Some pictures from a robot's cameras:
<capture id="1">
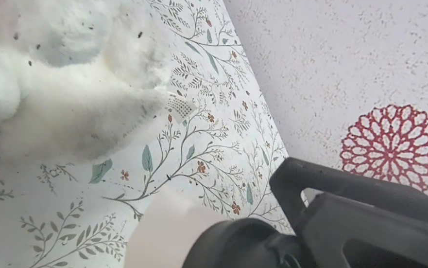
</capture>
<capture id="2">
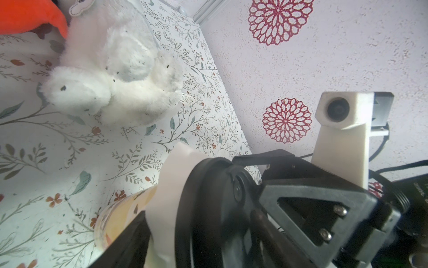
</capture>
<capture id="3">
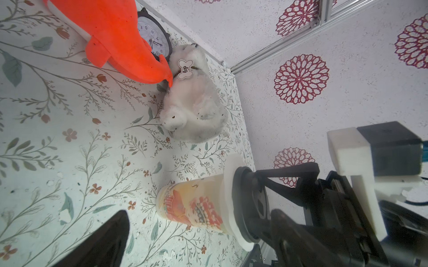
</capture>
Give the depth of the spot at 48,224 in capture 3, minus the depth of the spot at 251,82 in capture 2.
-46.2 centimeters.
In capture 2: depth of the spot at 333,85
About 49.7 centimeters.
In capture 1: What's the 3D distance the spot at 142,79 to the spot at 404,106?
About 54.6 centimeters.
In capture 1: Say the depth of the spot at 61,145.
About 21.4 centimeters.
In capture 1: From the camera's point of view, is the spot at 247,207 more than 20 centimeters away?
Yep.
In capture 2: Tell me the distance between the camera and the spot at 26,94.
About 16.8 centimeters.
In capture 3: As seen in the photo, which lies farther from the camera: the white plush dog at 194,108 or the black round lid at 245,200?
The white plush dog.
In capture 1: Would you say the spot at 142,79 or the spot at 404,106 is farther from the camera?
The spot at 404,106.
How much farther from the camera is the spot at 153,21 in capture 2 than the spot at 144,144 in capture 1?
5.3 centimeters.
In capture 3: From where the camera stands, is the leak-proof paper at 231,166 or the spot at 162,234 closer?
The leak-proof paper at 231,166.
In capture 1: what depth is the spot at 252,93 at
About 57.4 centimeters.
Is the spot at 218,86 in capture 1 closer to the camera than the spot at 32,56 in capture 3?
Nope.
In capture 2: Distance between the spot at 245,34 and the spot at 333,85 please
About 36.3 centimeters.
